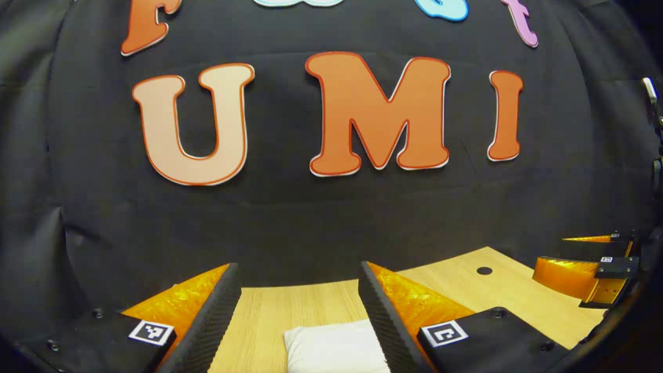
Q: Is the white trousers at pixel column 336, row 356 nearer than 0.2 m to the camera or not? True or false?
A: false
Q: In this photo, does the light wooden worktop at pixel column 301, row 307 lie less than 1.2 m from the point the shot was taken from? True or false?
A: true
Q: Say the depth of pixel column 170, row 261. (in meters) Answer in a sentence.
A: It's 0.458 m away.
Q: I need to know: is pixel column 302, row 129 over 0.2 m from the camera? True or false?
A: true
Q: Could you figure out which of pixel column 450, row 148 and pixel column 344, row 38 is farther away? Answer in a sentence.
A: Pixel column 450, row 148 is the farther one.
Q: Which of pixel column 143, row 252 or pixel column 239, row 90 is the shorter distance from the camera? Answer in a sentence.
A: Pixel column 239, row 90 is nearer.
Q: Camera-to-pixel column 424, row 122 range (meters)? Answer in a sentence.
A: Pixel column 424, row 122 sits about 0.442 m away.
